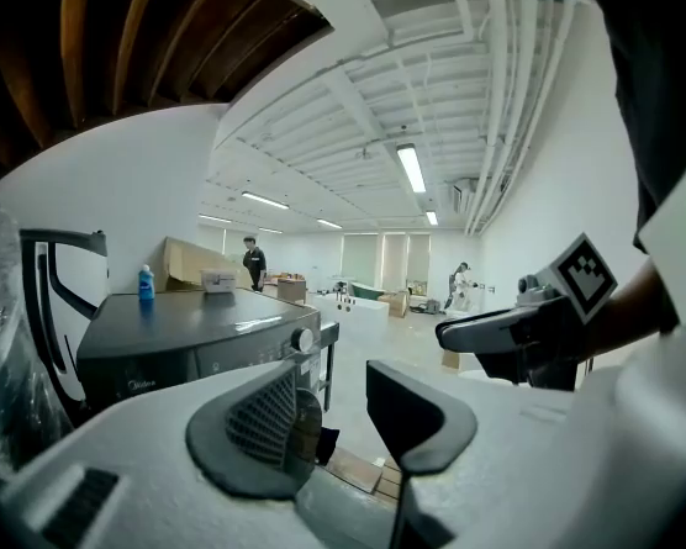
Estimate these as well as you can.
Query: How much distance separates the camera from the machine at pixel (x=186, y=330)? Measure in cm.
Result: The machine at pixel (x=186, y=330) appears at a camera distance of 30.6 cm.
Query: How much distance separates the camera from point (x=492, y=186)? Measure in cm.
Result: Point (x=492, y=186) appears at a camera distance of 214.1 cm.
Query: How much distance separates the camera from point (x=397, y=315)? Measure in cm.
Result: Point (x=397, y=315) appears at a camera distance of 499.6 cm.
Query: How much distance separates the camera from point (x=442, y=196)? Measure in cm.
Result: Point (x=442, y=196) appears at a camera distance of 351.0 cm.
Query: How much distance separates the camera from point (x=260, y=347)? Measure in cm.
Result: Point (x=260, y=347) appears at a camera distance of 38.2 cm.
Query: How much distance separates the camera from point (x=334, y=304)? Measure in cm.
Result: Point (x=334, y=304) appears at a camera distance of 372.9 cm.
